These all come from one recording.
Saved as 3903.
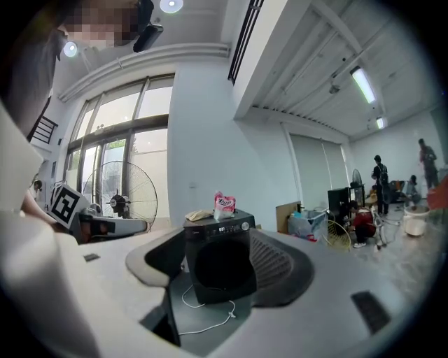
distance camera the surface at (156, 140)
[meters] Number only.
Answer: 1.89
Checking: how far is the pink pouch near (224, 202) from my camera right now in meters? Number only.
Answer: 0.94
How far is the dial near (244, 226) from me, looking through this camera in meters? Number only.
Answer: 0.79
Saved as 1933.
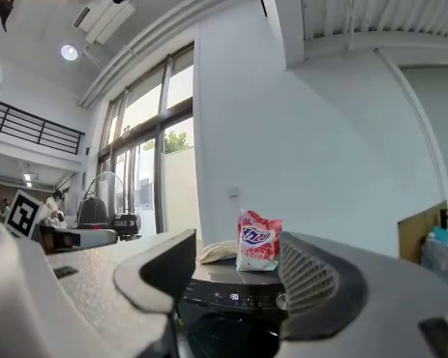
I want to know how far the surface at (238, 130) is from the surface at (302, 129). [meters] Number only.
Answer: 0.61
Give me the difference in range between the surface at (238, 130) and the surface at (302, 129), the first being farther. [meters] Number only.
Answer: 0.26
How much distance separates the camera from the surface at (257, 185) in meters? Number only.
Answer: 1.27
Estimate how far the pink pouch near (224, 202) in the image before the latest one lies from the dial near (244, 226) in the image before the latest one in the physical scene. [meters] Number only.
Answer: 0.27
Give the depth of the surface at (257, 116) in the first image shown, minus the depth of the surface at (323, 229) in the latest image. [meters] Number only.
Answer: 0.87
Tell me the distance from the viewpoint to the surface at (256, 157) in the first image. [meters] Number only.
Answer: 1.79
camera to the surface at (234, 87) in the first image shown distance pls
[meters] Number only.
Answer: 1.54
